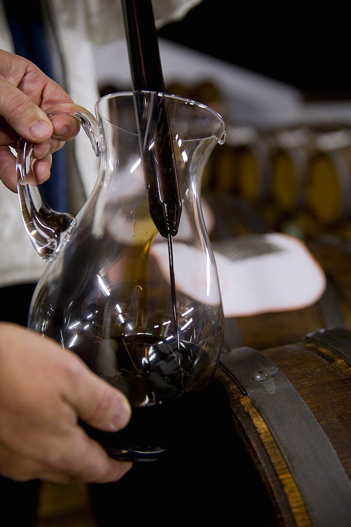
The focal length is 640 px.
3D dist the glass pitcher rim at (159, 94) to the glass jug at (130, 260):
106 mm.
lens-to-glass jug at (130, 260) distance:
412 mm.
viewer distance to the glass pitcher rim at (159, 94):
385 mm.
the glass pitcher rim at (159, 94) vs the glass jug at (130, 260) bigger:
The glass jug.
